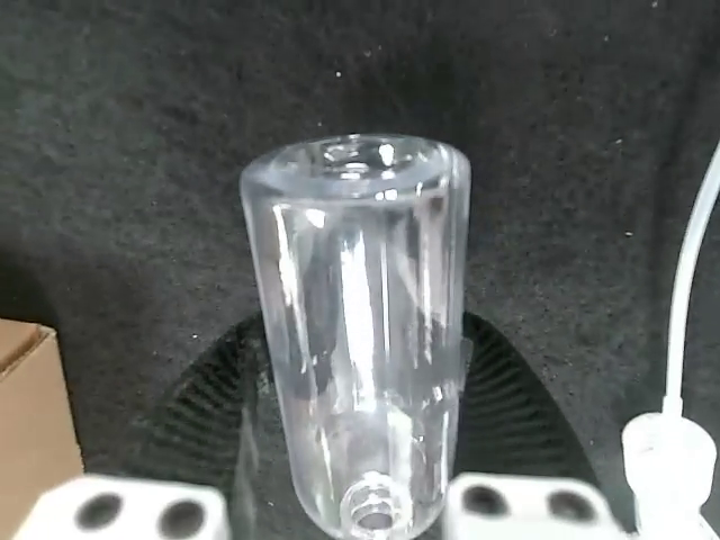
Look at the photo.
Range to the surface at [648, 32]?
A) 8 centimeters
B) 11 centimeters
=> B)
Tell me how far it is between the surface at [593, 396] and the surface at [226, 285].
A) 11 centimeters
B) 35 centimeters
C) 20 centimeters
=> A)
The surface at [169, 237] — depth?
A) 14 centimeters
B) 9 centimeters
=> A)
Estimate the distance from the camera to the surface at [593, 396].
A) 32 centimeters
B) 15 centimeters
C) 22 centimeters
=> B)
